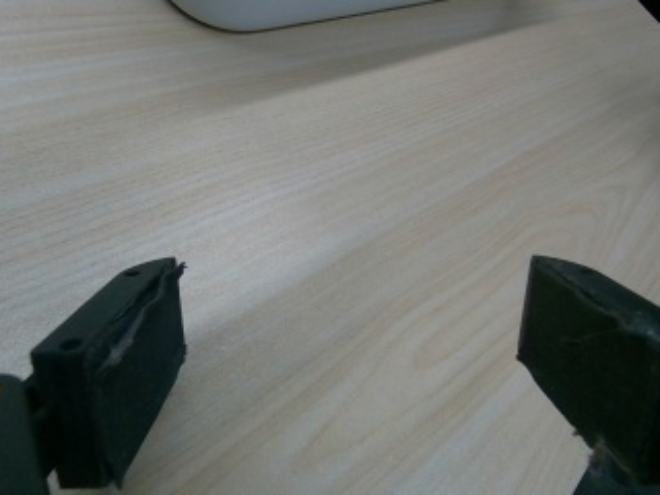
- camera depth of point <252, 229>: 14.4 cm
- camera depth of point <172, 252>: 12.9 cm
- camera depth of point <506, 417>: 15.6 cm
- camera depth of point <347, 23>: 22.0 cm
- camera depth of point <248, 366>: 12.4 cm
